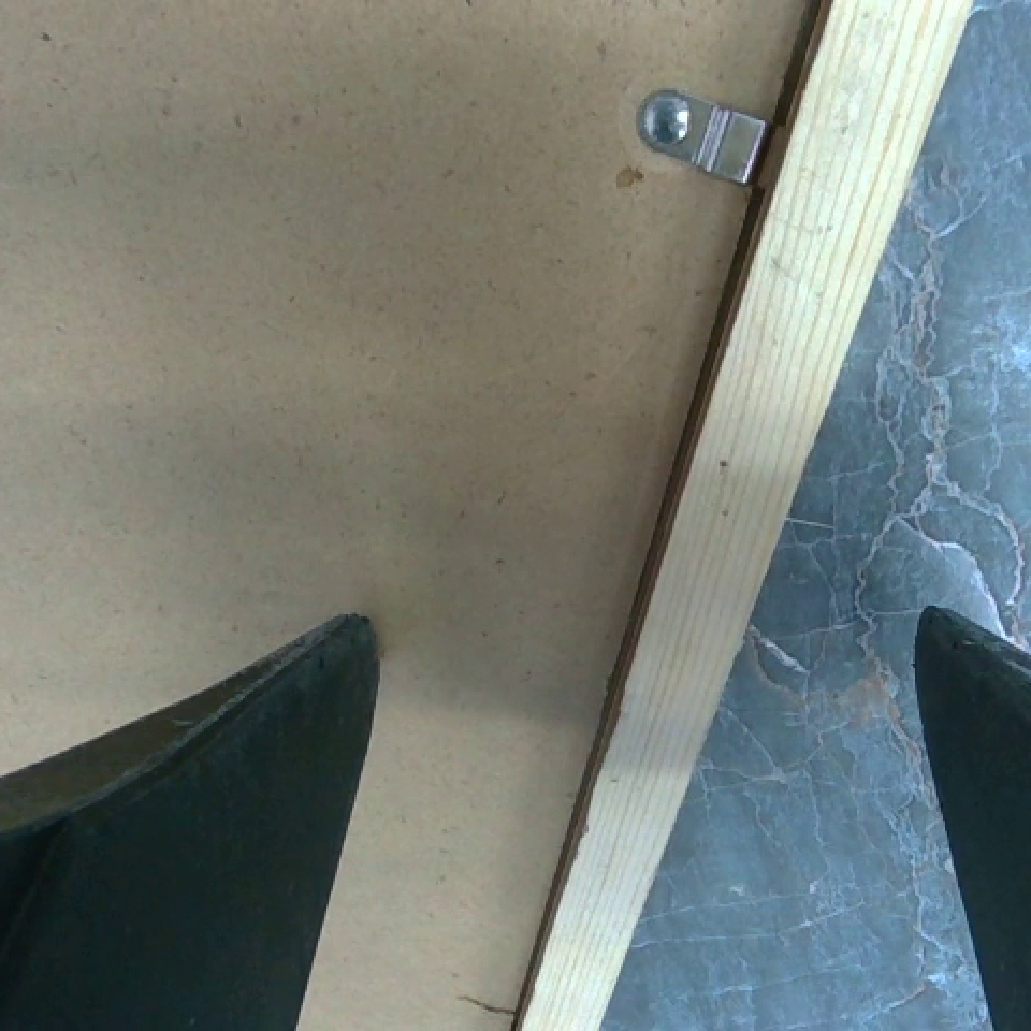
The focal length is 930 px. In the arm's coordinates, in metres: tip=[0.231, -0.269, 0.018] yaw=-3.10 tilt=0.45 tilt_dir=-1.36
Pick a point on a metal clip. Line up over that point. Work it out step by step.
Metal clip: pixel (694, 129)
Spot straight below the gripper: (642, 634)
Offset right in the image: about 0.007 m
Offset up in the image: about 0.075 m
Image right, in the arm's axes = (cos(yaw), sin(yaw)) = (cos(-3.10), sin(-3.10)) = (-0.999, -0.042)
Image up, in the arm's axes = (-sin(yaw), cos(yaw)) = (0.042, -0.999)
Move = offset right * image right + offset up * image up = 0.007 * (-0.999, -0.042) + 0.075 * (0.042, -0.999) = (-0.004, -0.075) m
New position = tip + move = (0.231, -0.269) + (-0.004, -0.075) = (0.227, -0.344) m
Distance to move = sqrt((-0.004)^2 + (-0.075)^2) = 0.075 m
Lined up before the move (within 0.02 m)? 0.075 >= 0.02, so no
